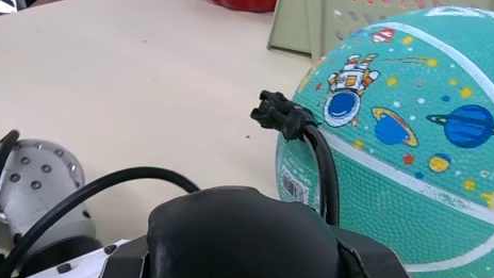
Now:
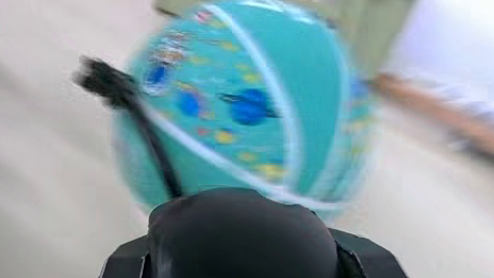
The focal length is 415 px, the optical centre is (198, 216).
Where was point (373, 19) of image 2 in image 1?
out of view
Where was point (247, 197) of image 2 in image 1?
on the gripper
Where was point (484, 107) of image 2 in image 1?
out of view
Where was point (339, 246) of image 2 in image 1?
on the gripper
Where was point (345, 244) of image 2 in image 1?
on the gripper
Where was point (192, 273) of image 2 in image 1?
on the gripper
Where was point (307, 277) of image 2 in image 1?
on the gripper
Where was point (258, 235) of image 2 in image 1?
on the gripper
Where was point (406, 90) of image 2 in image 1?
out of view
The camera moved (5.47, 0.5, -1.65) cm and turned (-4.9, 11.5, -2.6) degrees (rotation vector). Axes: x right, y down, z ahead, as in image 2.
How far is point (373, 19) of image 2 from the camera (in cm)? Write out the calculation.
In image 1: out of view, so can't triangulate
Estimated depth ≈ 45.8 cm
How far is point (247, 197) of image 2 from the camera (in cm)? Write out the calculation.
In image 1: it moves with the camera, so can't triangulate
Estimated depth ≈ 7.6 cm
